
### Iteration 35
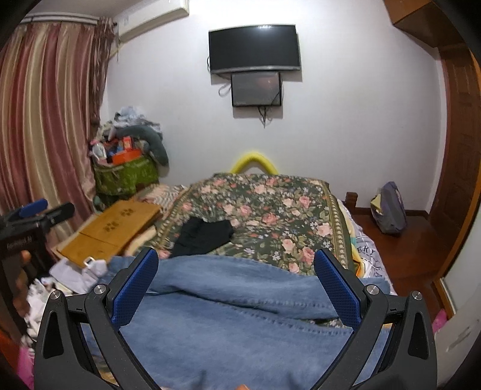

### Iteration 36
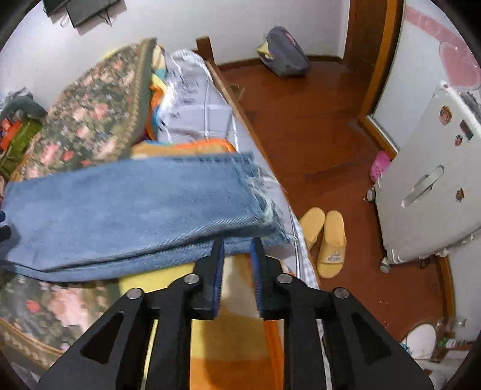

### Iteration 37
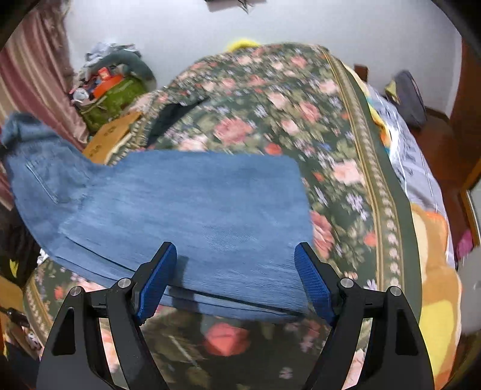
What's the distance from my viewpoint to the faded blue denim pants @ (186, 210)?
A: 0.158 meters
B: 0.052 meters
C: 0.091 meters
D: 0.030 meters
A

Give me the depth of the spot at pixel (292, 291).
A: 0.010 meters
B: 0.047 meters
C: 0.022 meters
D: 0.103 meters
D

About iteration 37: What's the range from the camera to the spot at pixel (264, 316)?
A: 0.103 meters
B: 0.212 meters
A

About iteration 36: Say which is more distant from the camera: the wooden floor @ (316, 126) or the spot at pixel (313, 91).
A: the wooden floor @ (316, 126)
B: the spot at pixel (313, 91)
B

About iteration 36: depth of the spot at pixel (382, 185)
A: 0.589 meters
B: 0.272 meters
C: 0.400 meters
A

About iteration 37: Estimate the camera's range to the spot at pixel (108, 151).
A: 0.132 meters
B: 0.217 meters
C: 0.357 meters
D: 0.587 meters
D

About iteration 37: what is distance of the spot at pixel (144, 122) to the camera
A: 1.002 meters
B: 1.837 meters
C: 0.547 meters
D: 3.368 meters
C

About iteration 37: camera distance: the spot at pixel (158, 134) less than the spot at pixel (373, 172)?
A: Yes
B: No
B

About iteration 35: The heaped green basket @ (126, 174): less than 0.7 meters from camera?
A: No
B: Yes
A

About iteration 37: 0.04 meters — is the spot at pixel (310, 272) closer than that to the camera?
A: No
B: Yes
A

